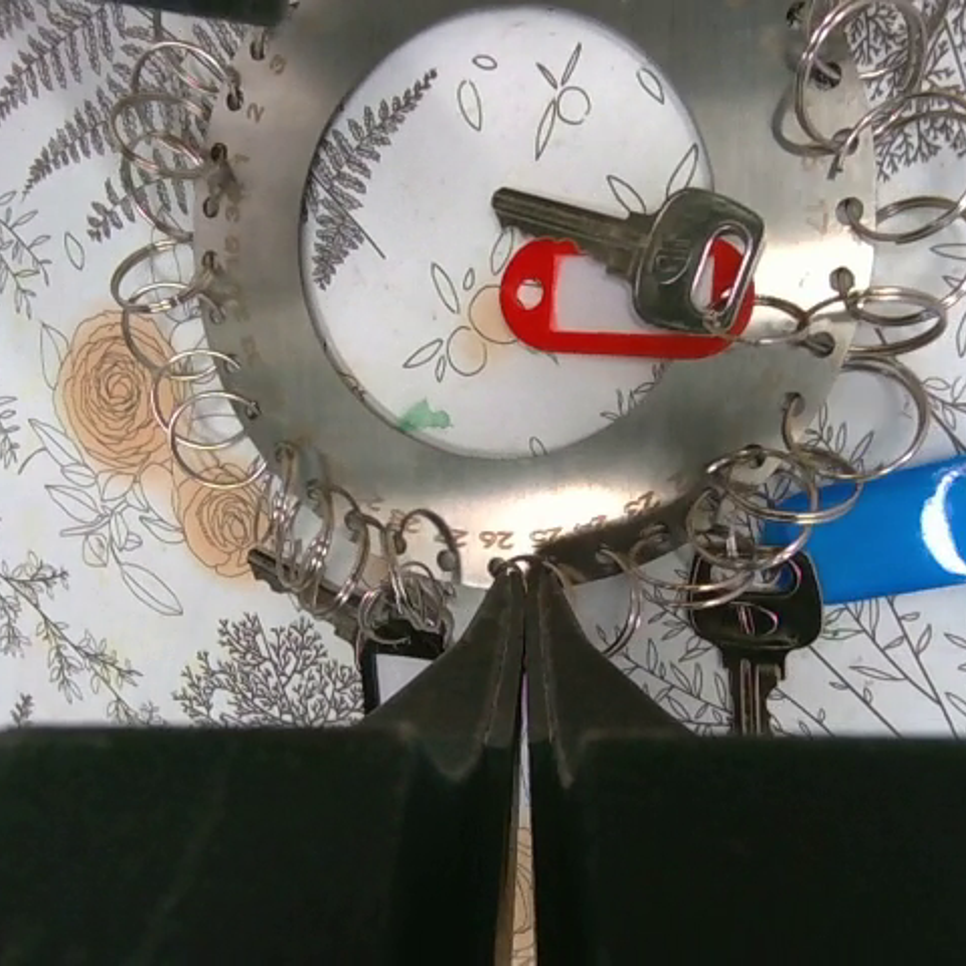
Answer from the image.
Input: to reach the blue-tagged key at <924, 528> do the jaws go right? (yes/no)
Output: yes
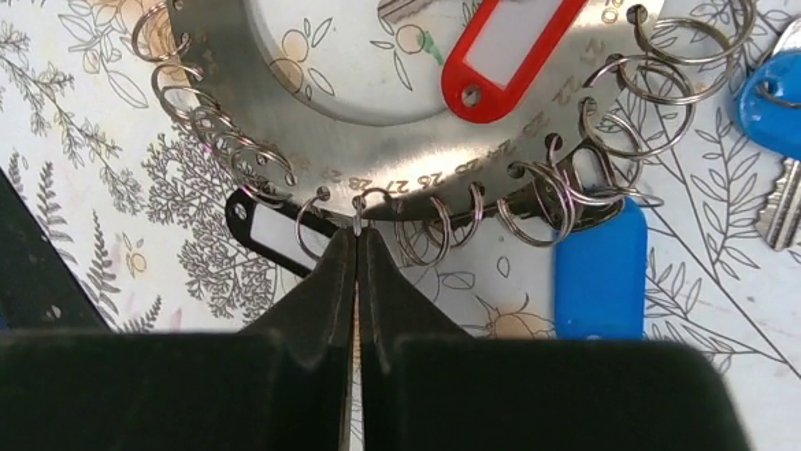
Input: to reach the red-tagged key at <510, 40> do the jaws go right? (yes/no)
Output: yes
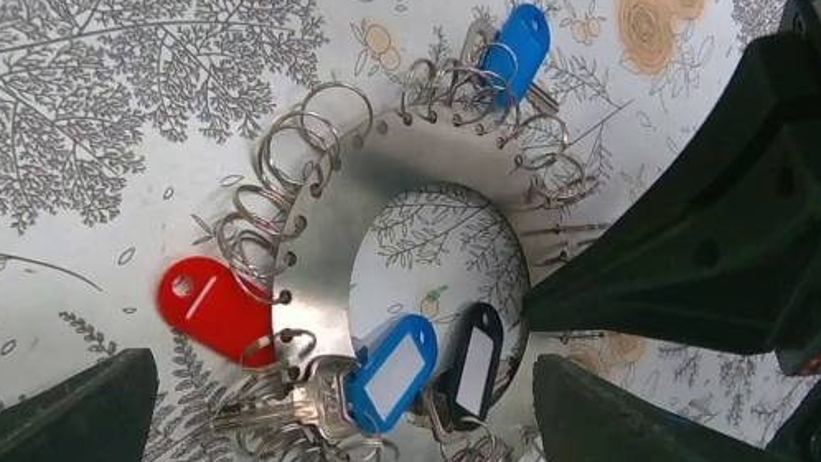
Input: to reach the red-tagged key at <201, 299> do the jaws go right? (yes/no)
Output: no
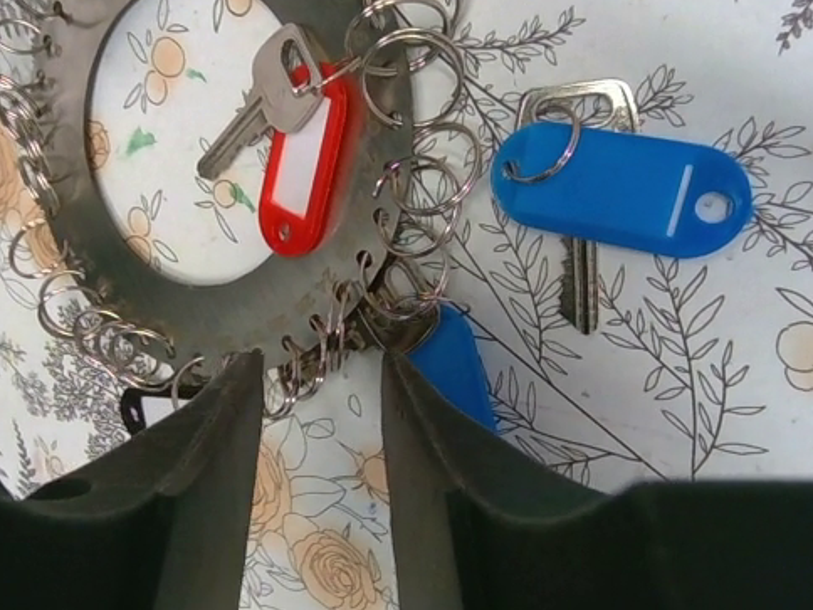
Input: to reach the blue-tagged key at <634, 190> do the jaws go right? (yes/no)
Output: yes
